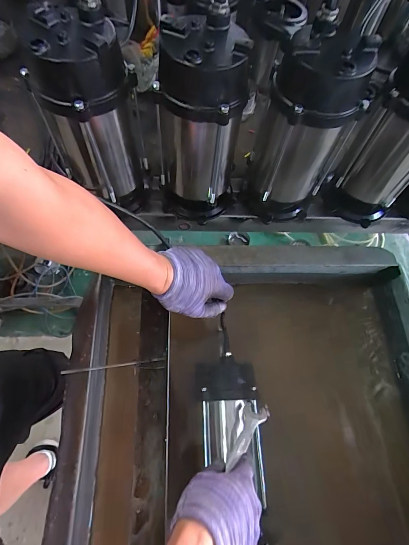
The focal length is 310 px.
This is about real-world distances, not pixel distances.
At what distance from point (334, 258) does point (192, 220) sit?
283 millimetres

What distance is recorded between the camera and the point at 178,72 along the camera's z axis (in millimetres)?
366

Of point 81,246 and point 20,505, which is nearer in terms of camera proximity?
point 81,246

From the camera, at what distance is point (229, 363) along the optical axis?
58.5 centimetres

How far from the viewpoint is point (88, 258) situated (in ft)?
1.06

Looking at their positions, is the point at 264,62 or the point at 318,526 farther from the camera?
the point at 264,62

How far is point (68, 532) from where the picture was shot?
386mm

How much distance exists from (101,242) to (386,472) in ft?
1.93

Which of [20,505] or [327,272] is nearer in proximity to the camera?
[327,272]

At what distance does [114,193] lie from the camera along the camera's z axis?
1.726 ft

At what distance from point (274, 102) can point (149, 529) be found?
0.59 metres

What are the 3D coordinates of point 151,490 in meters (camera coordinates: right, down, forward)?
(-0.071, 0.294, 0.409)

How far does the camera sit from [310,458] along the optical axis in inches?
21.36

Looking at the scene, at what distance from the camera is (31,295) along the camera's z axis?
118.4 centimetres

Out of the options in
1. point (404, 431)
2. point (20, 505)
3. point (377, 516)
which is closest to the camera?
point (377, 516)

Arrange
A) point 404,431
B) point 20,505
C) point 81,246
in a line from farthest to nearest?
point 20,505 > point 404,431 > point 81,246

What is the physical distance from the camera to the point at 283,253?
57.9 cm

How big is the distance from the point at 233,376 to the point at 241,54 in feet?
1.64

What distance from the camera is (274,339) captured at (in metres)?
0.61

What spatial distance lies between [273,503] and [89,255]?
1.688 feet

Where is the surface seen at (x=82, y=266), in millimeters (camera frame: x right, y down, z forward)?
(-136, -6, 340)

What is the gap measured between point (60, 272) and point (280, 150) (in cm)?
121.9

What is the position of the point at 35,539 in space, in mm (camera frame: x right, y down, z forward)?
(-569, 902, 1028)
